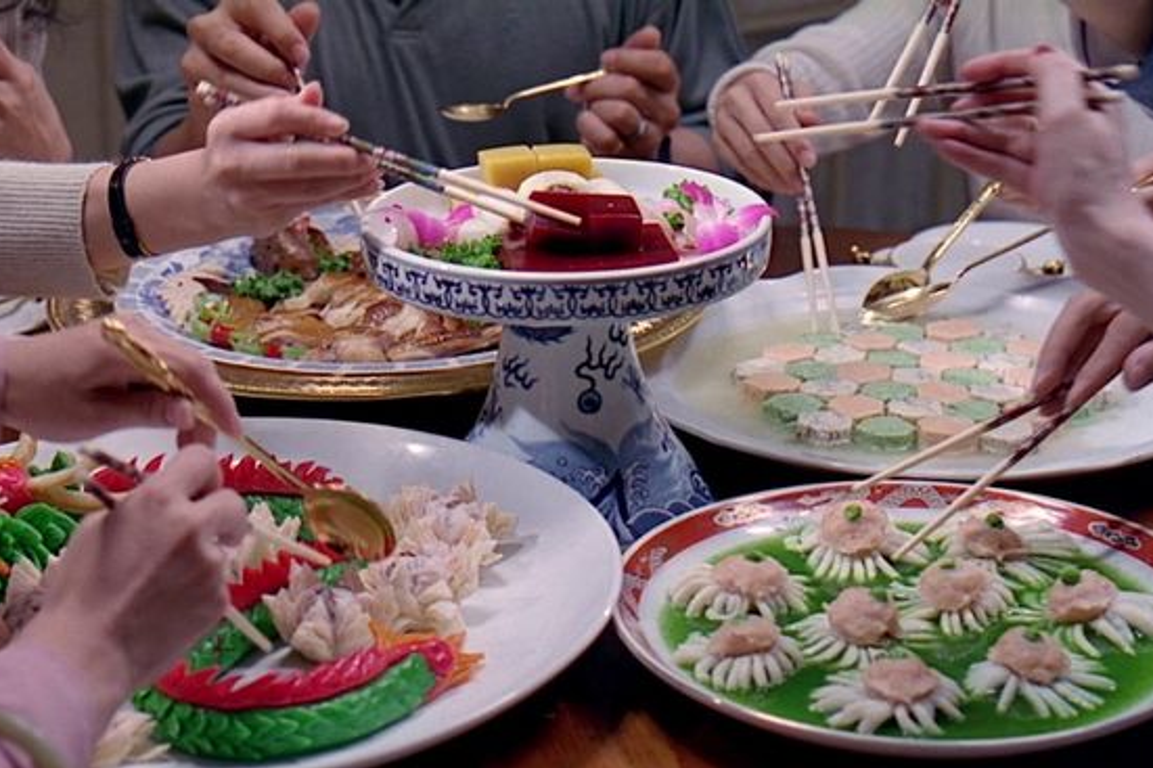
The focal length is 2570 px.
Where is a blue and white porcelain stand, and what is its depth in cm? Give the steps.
Location: (582, 356)
Endpoints: (419, 189), (695, 507)
Size in the image = √((695 - 419)² + (507 - 189)²) = 421 px
Real size ≈ 22.2 cm
Distance from the camera = focal length · real size / size in the image = 2570 · 22.2 / 421 = 135.5 cm
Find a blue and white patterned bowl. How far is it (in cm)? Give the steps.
Location: (576, 285)
Endpoints: (375, 277), (769, 252)
Size in the image = √((769 - 375)² + (277 - 252)²) = 395 px
Real size ≈ 19.7 cm
Distance from the camera = focal length · real size / size in the image = 2570 · 19.7 / 395 = 128.2 cm
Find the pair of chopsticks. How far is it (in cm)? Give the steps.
Location: (425, 174)
Endpoints: (195, 86), (576, 224)
Size in the image = √((576 - 195)² + (224 - 86)²) = 405 px
Real size ≈ 20.8 cm
Distance from the camera = focal length · real size / size in the image = 2570 · 20.8 / 405 = 132.0 cm
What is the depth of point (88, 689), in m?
0.991
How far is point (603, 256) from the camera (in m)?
1.314
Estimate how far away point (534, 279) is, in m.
1.268
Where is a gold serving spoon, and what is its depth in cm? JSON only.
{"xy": [925, 291], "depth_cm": 163.7}
